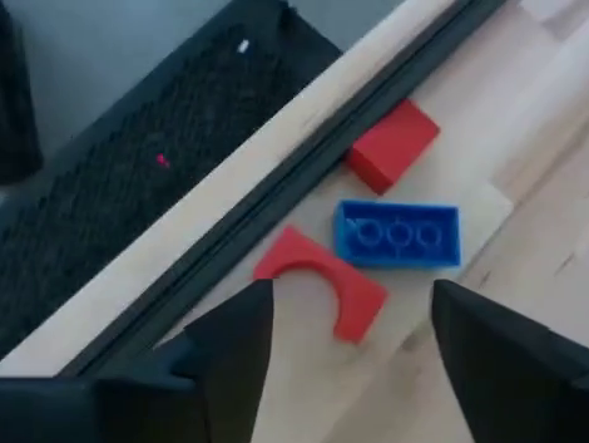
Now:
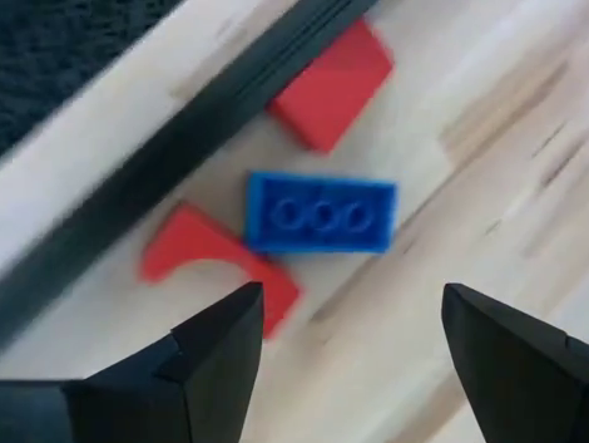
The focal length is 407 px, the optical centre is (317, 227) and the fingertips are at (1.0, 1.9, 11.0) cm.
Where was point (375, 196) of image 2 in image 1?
[441, 217]
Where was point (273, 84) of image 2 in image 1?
[345, 142]
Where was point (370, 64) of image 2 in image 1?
[420, 127]
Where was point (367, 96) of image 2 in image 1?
[422, 148]
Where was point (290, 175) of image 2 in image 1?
[366, 202]
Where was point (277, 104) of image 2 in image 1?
[348, 158]
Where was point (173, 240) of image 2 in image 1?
[281, 247]
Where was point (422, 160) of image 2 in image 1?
[481, 198]
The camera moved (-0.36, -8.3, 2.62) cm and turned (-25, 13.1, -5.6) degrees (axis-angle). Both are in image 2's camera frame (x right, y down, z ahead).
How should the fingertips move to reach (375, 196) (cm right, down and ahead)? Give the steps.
In image 1: (441, 217)
Lens distortion: small
Without the rotation = (441, 217) rotated by (25, -13.1, 5.6) degrees = (360, 38)
Shift in y = 38 - 196 = -158 px
Pixels from centre = 38 - 227 = -189 px
Depth = (focal length × move down - pixels from centre × move ahead) / shift = (407 × (-8.3) - (-189) × 2.62) / (-158) = (-3378.1 - (-495.18)) / (-158) = -2882.92 / (-158) = 18.2 cm
Right of the camera = (x - centre x) × depth / focal length = (375 - 317) × 18.2 / 407 = 2.6 cm
Down from the camera = (y - centre y) × depth / focal length = (196 - 227) × 18.2 / 407 = -1.4 cm
Offset = (right, down, depth) - fingertips = (2.6, -1.4, 18.2) - (1.0, 1.9, 11.0) = (1.6, -3.3, 7.2) cm
Between the fingers? no
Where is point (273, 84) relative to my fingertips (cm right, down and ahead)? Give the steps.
In image 1: (345, 142)
Lens distortion: small
Without the rotation = (345, 142) rotated by (25, -13.1, 5.6) degrees = (266, -81)
Shift in y = -81 - 84 = -165 px
Pixels from centre = -81 - 227 = -308 px
Depth = (focal length × move down - pixels from centre × move ahead) / shift = (407 × (-8.3) - (-308) × 2.62) / (-165) = (-3378.1 - (-806.96)) / (-165) = -2571.14 / (-165) = 15.6 cm
Right of the camera = (x - centre x) × depth / focal length = (273 - 317) × 15.6 / 407 = -1.7 cm
Down from the camera = (y - centre y) × depth / focal length = (84 - 227) × 15.6 / 407 = -5.5 cm
Offset = (right, down, depth) - fingertips = (-1.7, -5.5, 15.6) - (1.0, 1.9, 11.0) = (-2.7, -7.4, 4.6) cm
Between the fingers? no
